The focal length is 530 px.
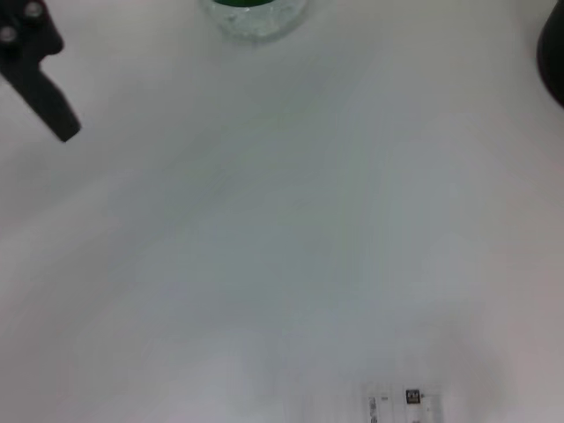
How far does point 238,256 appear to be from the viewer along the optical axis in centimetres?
24.4

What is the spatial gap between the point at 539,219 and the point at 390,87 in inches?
3.66

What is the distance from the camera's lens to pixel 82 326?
9.46 inches

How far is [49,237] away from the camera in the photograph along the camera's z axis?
256 mm

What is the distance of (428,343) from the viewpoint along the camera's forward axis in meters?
0.223

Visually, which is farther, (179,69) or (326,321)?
(179,69)

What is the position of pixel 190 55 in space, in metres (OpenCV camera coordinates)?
(-0.051, -0.083, 0.284)

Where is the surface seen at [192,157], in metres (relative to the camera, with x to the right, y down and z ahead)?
(-0.047, -0.027, 0.263)

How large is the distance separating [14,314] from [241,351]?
0.106 metres

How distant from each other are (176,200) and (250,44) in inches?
3.66

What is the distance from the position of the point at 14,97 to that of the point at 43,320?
0.403 feet

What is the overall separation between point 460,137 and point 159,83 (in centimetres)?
15.4

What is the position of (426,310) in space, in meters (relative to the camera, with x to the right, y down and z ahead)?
(0.059, 0.042, 0.228)

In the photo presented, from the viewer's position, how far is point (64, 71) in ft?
0.945

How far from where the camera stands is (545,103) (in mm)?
255

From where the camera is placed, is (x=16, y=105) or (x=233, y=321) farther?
(x=16, y=105)

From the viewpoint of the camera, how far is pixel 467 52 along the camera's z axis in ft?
0.879

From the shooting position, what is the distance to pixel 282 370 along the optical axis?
0.740 ft

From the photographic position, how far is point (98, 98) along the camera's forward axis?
28.0 centimetres

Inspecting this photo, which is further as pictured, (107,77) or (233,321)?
(107,77)

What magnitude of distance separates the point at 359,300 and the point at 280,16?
0.157 m
